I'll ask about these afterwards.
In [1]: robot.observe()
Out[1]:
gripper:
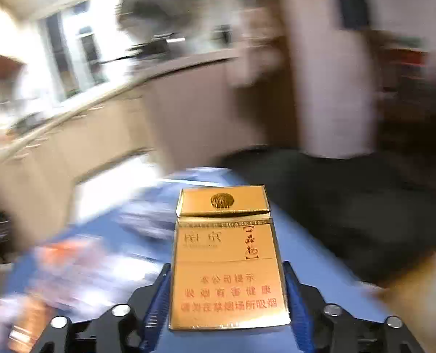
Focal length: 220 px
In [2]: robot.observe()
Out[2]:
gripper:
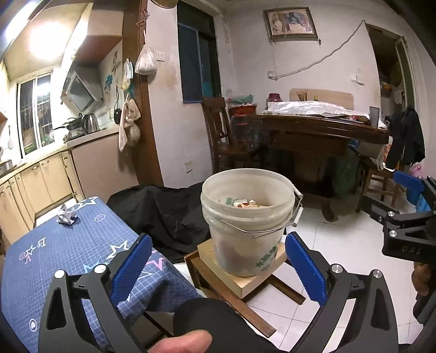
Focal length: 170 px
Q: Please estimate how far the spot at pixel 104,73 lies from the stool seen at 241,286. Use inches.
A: about 83.9 in
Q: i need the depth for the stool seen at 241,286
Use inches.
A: about 16.6 in
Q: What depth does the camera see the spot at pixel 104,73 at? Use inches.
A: about 46.8 in
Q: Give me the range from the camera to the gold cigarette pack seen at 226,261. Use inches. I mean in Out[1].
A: about 4.1 in
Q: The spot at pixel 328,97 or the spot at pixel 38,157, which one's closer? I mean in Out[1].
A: the spot at pixel 328,97
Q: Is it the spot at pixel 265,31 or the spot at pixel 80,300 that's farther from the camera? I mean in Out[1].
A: the spot at pixel 265,31
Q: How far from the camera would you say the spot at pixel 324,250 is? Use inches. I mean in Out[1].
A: about 29.0 in
